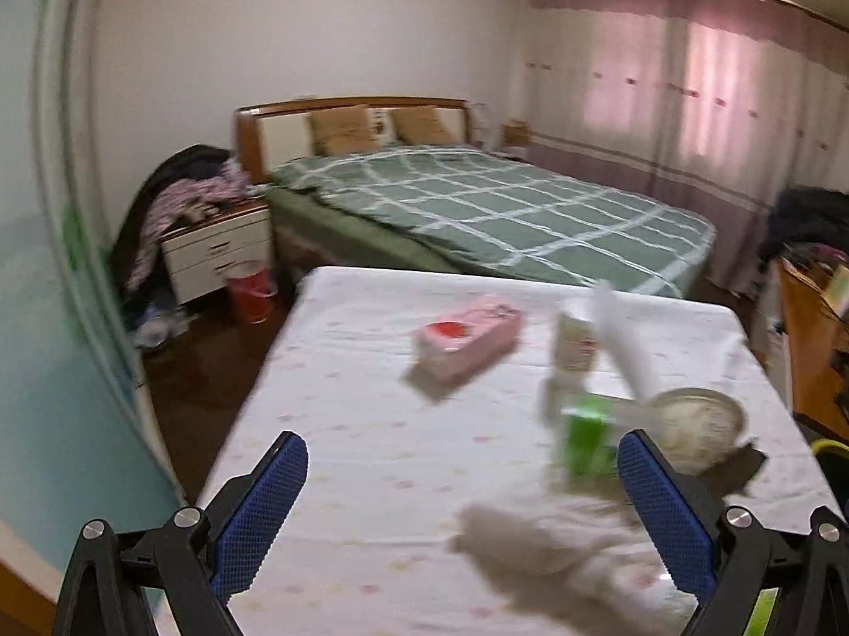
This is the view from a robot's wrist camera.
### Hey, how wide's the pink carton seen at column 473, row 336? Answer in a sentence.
It measures about 2.4 inches.

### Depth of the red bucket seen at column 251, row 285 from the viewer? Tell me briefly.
Roughly 64.1 inches from the viewpoint.

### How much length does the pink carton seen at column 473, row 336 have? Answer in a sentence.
I make the pink carton seen at column 473, row 336 about 4.7 inches.

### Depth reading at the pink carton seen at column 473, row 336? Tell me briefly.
Roughly 14.3 inches.

